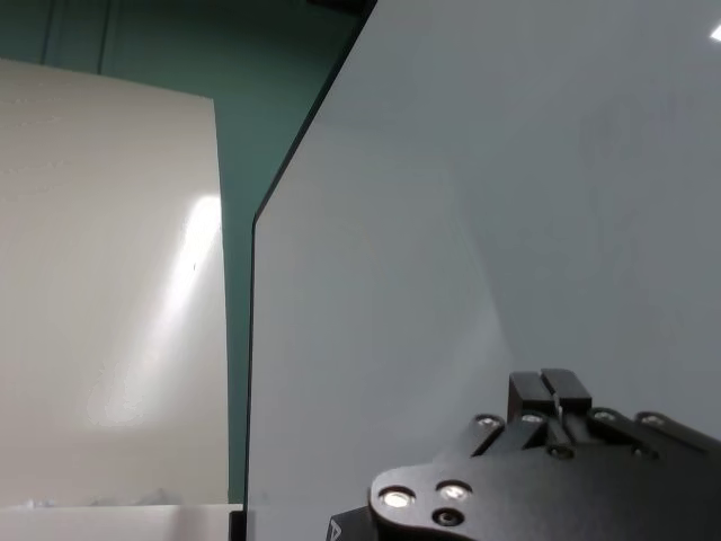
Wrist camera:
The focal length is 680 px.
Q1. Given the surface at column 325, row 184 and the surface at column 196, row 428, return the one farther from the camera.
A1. the surface at column 196, row 428

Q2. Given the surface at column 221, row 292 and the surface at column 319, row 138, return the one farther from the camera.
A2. the surface at column 221, row 292

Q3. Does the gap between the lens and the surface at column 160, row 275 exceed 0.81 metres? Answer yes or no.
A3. yes

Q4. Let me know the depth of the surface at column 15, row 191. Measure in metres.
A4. 1.37 metres

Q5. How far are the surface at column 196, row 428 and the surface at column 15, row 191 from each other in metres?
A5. 0.61 metres

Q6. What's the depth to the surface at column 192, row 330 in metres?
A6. 1.33 metres

